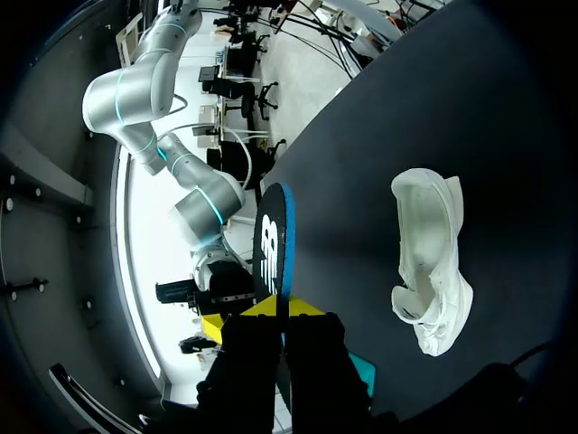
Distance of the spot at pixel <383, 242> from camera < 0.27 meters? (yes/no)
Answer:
no
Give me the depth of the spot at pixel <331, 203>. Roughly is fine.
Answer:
Measured from the camera, the spot at pixel <331, 203> is 0.48 meters away.
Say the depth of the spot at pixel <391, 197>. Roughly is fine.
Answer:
Measured from the camera, the spot at pixel <391, 197> is 0.31 meters away.
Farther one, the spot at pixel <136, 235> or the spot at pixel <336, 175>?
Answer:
Of the spot at pixel <136, 235> and the spot at pixel <336, 175>, the more distant from the viewpoint is the spot at pixel <136, 235>.
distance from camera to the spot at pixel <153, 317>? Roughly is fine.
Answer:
The depth of the spot at pixel <153, 317> is 2.37 meters.
